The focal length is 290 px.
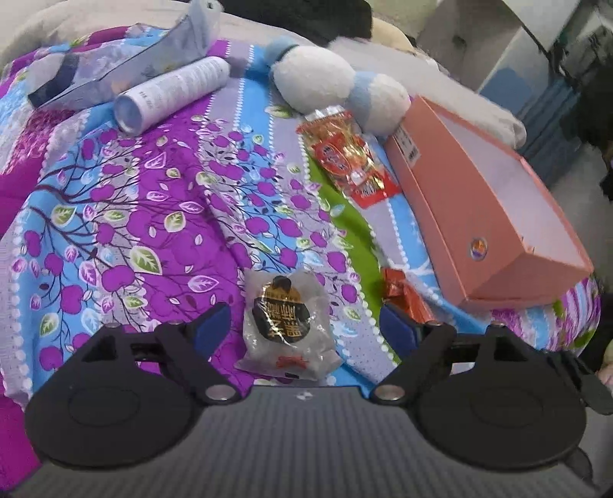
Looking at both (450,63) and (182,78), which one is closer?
(182,78)

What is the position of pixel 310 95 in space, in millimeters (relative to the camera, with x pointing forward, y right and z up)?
(394, 6, 219)

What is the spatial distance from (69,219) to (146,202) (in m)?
0.078

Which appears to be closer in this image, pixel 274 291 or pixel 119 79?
pixel 274 291

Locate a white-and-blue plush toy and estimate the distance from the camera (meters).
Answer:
(337, 88), 0.395 meters

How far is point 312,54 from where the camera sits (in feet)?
1.275

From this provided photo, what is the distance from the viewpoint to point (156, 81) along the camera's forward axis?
0.927 ft

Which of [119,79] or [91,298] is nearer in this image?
[91,298]

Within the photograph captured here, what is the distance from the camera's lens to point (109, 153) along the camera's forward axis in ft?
0.826

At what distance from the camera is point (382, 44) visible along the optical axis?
985 millimetres

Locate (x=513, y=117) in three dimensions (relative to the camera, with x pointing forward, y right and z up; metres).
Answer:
(0.957, 0.935, 0.554)

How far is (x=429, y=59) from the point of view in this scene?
1066 mm

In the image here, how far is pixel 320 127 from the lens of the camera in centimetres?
39.5

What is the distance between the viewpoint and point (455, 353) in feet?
0.278

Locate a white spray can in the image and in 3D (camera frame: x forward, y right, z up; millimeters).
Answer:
(172,91), at (300, -168, 188)

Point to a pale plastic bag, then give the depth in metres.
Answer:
(114, 72), 0.241 metres

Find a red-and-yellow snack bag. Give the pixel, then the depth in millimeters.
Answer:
(340, 153), 366 millimeters

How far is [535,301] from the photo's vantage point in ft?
1.087

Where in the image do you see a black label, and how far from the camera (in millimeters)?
[287,326], 181 millimeters

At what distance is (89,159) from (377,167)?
1.210 ft

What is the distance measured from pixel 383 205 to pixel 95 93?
402mm

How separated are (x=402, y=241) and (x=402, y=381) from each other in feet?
0.961
